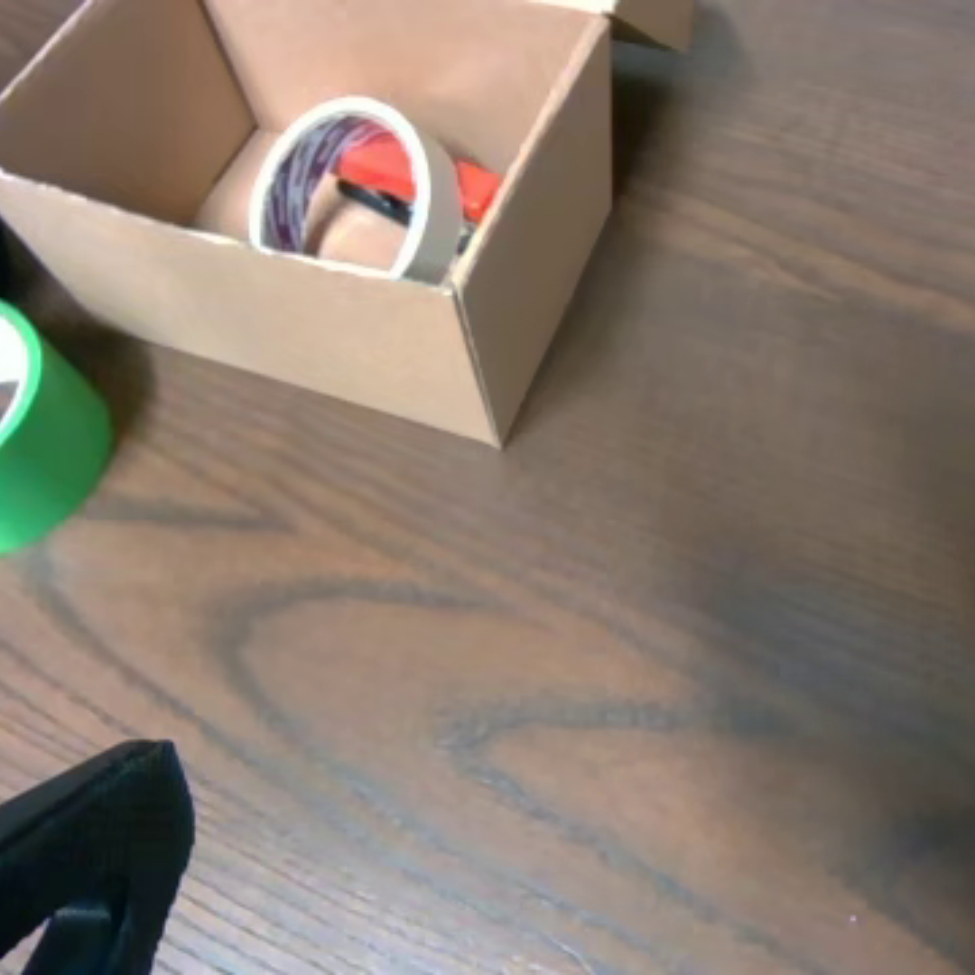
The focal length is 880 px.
If the image is split into two equal columns numbered 0 and 1 from the left, which holds the box at (115, 147), column 1 or column 0?
Column 0
Because of the box at (115, 147), which side of the frame is the safe lane, left or right?
Right
